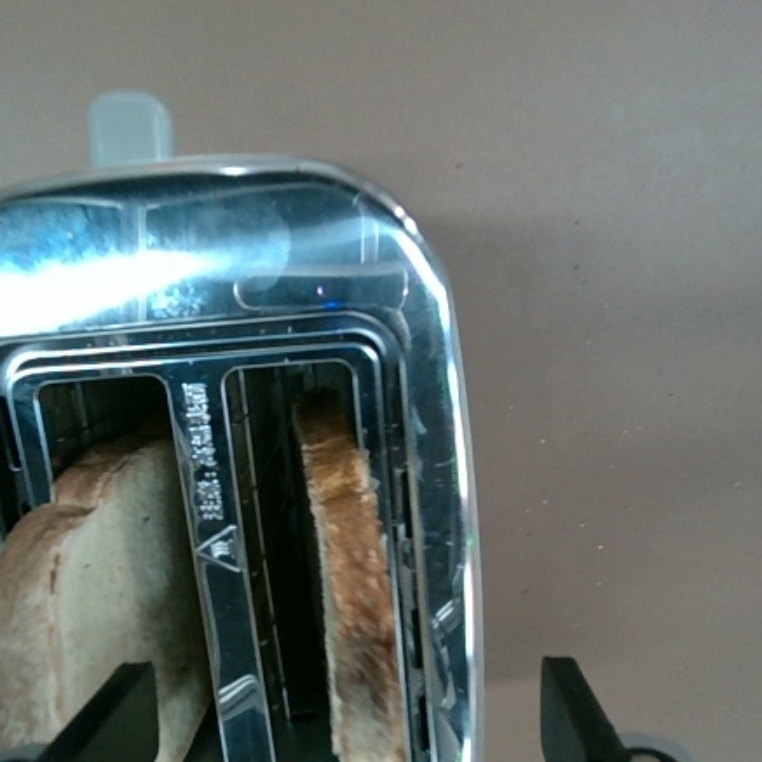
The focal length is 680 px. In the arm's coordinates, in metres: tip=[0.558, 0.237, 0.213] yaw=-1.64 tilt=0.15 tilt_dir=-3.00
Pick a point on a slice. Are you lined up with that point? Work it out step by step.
Slice: at (360, 619)
Where the gripper would land: (352, 674)
Error right in the image ≈ 0.002 m
Error up in the image ≈ 0.014 m
Image right, in the arm's axes = (cos(yaw), sin(yaw)) = (cos(-1.64), sin(-1.64)) = (-0.069, -0.998)
Image up, in the arm's axes = (-sin(yaw), cos(yaw)) = (0.998, -0.069)
Move = error right × image right + error up × image up = 0.002 × (-0.069, -0.998) + 0.014 × (0.998, -0.069) = (0.014, -0.003) m
Goal = tip + move = (0.558, 0.237) + (0.014, -0.003) = (0.572, 0.234) m
Distance to move = √(0.014² + (-0.003)²) = 0.014 m
Lined up (within 0.02 m)? 0.014 < 0.02, so yes
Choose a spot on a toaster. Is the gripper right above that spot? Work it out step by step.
Toaster: at (189, 293)
Where the gripper would land: (352, 674)
Error right in the image ≈ -0.041 m
Error up in the image ≈ 0.091 m
Image right, in the arm's axes = (cos(yaw), sin(yaw)) = (cos(-1.64), sin(-1.64)) = (-0.069, -0.998)
Image up, in the arm's axes = (-sin(yaw), cos(yaw)) = (0.998, -0.069)
Move = error right × image right + error up × image up = -0.041 × (-0.069, -0.998) + 0.091 × (0.998, -0.069) = (0.094, 0.035) m
Goal = tip + move = (0.558, 0.237) + (0.094, 0.035) = (0.652, 0.272) m
Distance to move = √(0.094² + 0.035²) = 0.100 m
Lined up (within 0.02 m)? 0.100 ≥ 0.02, so no
